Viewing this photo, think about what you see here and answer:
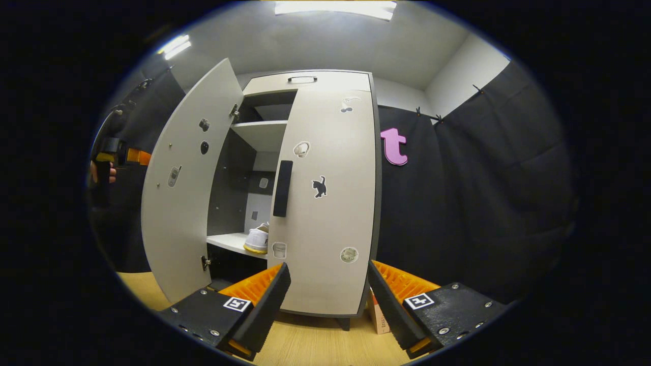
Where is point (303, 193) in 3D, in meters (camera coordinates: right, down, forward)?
(-0.057, 0.019, 0.401)

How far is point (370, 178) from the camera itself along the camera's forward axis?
0.404 m

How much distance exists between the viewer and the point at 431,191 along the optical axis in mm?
835

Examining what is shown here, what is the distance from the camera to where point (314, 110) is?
0.458m

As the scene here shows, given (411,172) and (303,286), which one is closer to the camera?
(303,286)

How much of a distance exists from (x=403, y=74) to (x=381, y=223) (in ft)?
7.516

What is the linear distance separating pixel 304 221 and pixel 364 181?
7.47 inches

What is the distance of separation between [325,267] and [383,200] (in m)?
0.605

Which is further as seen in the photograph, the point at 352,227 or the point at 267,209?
the point at 267,209

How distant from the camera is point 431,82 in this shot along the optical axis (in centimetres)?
149.4

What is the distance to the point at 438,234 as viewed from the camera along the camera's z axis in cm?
75.5

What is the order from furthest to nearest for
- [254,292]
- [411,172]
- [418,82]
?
[418,82]
[411,172]
[254,292]

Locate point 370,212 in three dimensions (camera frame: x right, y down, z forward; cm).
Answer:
(10.8, 7.2, 38.6)

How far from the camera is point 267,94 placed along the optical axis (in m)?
0.520

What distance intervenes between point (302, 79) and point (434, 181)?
947 millimetres

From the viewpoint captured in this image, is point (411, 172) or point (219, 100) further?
point (411, 172)

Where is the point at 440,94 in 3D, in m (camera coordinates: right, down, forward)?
(1.464, -1.346, 1.354)

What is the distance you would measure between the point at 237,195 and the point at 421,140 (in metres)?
1.160

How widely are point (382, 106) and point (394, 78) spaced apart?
1390 millimetres

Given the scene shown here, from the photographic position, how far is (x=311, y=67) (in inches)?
66.86

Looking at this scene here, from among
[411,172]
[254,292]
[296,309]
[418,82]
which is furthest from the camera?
[418,82]

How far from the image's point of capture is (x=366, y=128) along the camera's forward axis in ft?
1.430

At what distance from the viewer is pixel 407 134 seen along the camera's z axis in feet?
3.163
